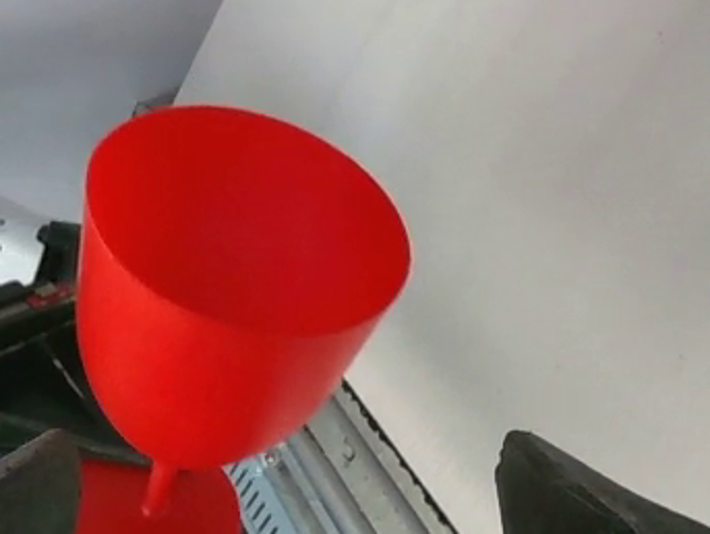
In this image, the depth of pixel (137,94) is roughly 83.0 cm.
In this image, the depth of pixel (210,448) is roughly 21.1 cm.
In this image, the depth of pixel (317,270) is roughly 19.9 cm.
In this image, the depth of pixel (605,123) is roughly 41.9 cm.
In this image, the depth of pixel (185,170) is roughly 20.6 cm.
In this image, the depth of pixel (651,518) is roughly 10.1 cm.
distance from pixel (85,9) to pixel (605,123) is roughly 53.4 cm
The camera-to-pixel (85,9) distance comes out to 76.1 cm.
